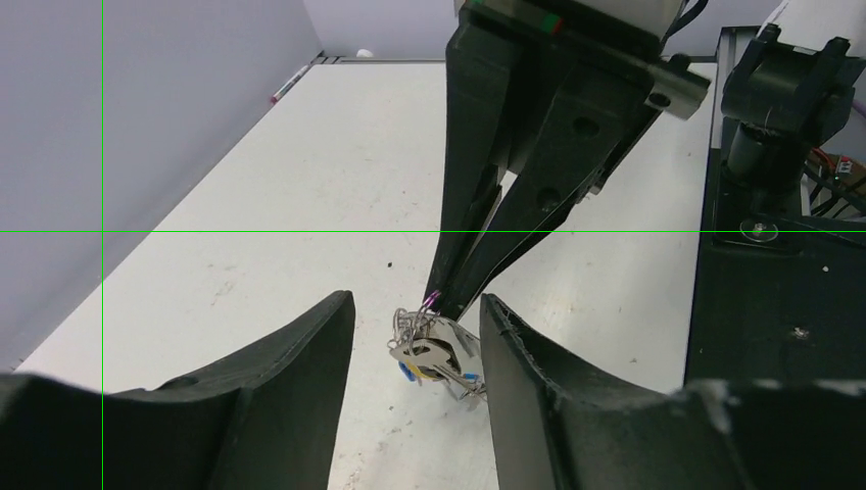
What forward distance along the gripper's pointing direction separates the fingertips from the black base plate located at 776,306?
Approx. 0.118m
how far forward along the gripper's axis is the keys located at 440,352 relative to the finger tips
Approx. 0.008m
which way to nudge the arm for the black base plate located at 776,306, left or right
Right
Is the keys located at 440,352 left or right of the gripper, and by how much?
Right: 0.009m
